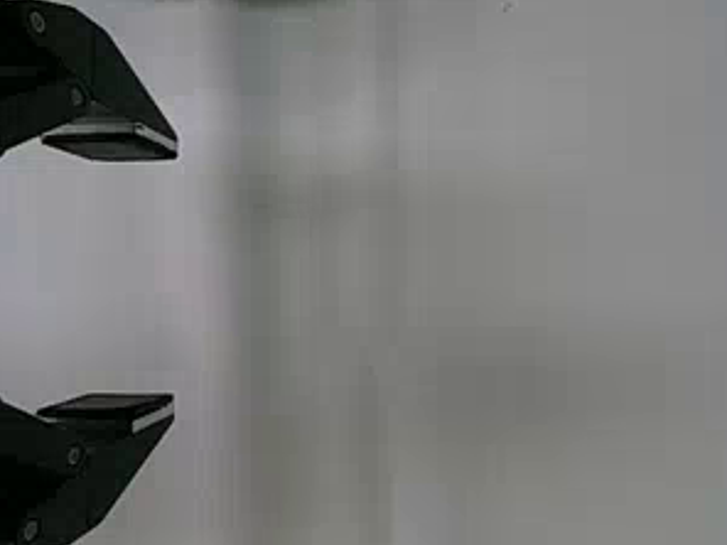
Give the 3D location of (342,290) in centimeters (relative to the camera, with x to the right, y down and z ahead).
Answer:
(-0.9, 0.9, 24.8)

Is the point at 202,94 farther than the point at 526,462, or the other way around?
the point at 526,462

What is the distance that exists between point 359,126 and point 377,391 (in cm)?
12.5

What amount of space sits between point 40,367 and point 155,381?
0.154 ft

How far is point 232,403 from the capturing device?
24.4 cm

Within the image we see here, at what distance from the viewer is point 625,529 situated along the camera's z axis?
27.3 cm

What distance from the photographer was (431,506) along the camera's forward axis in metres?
0.259

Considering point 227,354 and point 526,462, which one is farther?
point 526,462

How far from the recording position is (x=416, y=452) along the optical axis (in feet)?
0.841

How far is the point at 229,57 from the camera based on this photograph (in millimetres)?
239

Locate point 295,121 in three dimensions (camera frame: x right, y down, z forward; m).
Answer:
(-0.030, -0.068, 0.243)

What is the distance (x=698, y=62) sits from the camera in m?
0.267

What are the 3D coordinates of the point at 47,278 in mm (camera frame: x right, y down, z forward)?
(-133, 3, 233)

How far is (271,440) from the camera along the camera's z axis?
0.811 feet

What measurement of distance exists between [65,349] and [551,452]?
23.4cm

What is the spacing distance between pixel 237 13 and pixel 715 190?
25.7 cm

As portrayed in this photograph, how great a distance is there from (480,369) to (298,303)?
9.4 cm

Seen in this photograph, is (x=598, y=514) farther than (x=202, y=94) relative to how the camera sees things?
Yes

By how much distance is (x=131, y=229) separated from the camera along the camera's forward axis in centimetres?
23.6

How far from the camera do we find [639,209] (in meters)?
0.265

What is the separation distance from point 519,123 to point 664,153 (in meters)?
0.082
